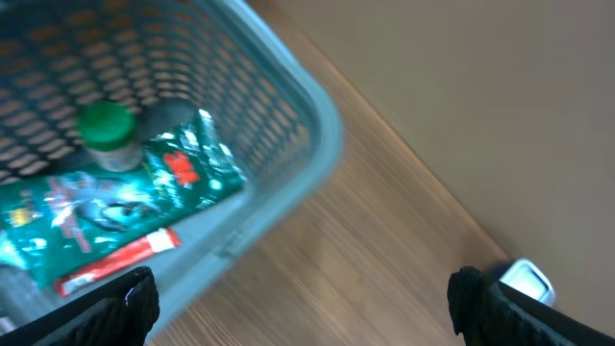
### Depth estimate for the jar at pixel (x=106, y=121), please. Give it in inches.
15.5

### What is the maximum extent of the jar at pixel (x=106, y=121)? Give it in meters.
0.098

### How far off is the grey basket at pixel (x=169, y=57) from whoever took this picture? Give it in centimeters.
42.5

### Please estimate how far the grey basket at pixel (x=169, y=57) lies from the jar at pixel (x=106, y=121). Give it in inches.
4.7

